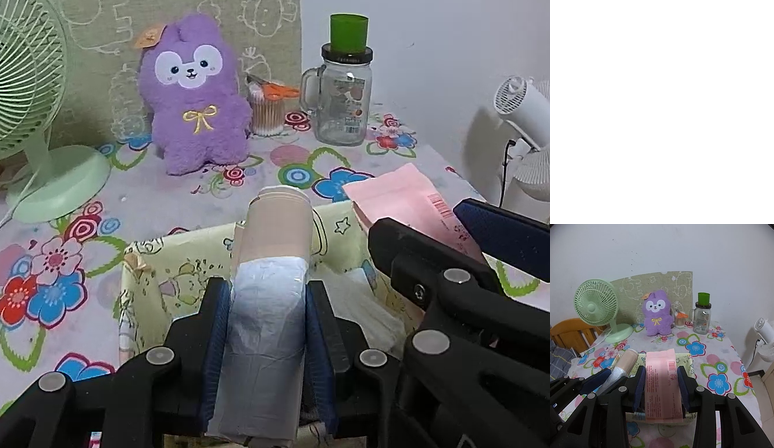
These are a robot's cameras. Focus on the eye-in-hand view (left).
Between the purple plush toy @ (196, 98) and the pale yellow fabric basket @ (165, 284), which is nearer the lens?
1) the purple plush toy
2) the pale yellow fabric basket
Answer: 2
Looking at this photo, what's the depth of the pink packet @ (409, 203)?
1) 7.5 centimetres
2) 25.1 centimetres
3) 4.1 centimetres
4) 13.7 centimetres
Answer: 4
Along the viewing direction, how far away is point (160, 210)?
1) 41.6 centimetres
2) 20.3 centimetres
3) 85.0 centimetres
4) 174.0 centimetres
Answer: 1
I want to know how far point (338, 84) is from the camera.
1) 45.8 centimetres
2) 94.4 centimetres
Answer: 1
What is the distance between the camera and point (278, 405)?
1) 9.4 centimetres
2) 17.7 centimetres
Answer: 1
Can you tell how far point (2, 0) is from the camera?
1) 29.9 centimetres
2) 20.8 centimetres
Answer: 2
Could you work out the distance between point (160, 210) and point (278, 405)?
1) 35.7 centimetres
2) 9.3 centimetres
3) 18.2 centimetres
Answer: 1
